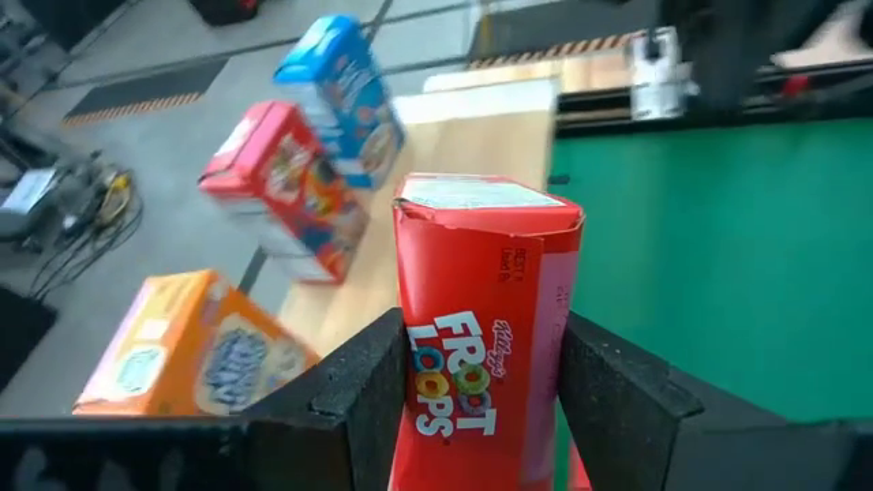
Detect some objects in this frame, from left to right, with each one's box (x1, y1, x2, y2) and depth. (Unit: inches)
tangled black cable: [30, 183, 145, 301], 88.1 in
orange cereal box: [74, 270, 318, 416], 8.1 in
blue cereal box: [274, 15, 404, 188], 12.9 in

